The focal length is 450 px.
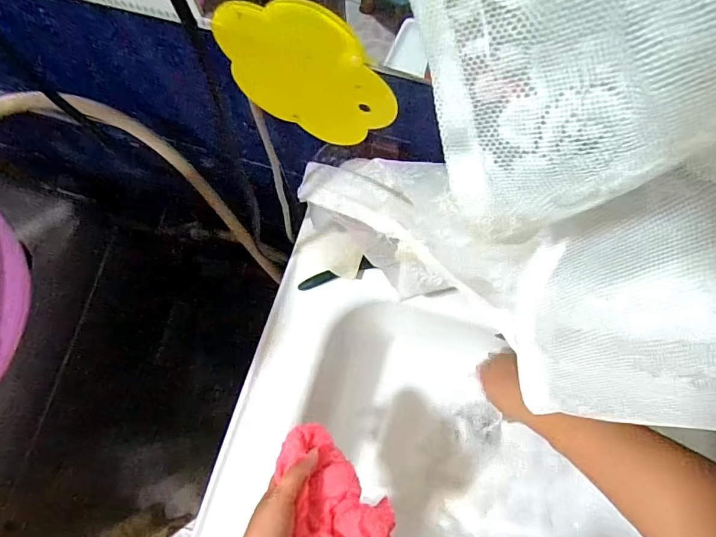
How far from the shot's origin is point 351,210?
45.4cm

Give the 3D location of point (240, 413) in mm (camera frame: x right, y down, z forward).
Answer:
(-135, 166, 523)

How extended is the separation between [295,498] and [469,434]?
321mm

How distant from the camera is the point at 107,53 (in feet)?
1.702

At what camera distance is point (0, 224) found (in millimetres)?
323

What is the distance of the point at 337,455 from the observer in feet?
1.466

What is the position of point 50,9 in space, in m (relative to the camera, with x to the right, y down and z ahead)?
(-0.312, -0.262, 0.459)

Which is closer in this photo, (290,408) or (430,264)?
(430,264)

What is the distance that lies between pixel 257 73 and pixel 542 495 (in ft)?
2.079

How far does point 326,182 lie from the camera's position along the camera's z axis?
1.491 feet

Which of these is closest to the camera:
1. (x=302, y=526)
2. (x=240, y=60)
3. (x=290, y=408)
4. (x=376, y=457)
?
(x=240, y=60)

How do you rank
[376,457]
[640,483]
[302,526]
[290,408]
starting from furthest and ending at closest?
[376,457] > [290,408] > [302,526] > [640,483]

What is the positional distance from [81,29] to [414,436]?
63.7cm

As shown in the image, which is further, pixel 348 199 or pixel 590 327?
pixel 348 199

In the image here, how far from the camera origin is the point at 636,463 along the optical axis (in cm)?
33.3

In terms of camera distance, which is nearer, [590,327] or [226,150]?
[590,327]

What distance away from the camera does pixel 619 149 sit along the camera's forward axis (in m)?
0.127

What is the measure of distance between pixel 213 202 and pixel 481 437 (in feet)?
1.619

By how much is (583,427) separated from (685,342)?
23.3cm

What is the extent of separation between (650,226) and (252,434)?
460mm

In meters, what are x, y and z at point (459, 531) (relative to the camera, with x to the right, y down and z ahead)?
(0.132, 0.343, 0.592)

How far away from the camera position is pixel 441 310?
55.1 cm

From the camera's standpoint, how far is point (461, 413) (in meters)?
0.644
